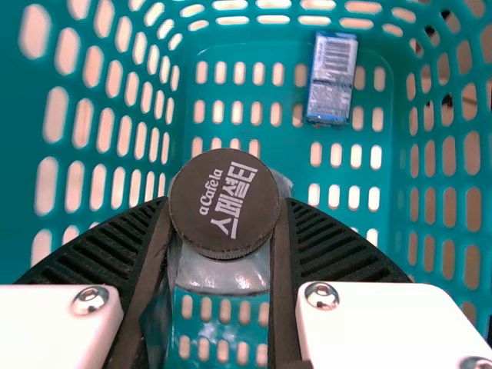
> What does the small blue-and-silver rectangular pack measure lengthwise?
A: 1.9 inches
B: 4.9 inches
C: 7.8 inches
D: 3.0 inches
D
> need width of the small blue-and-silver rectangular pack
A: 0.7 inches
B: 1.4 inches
B
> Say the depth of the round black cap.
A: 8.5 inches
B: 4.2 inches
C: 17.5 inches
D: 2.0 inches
B
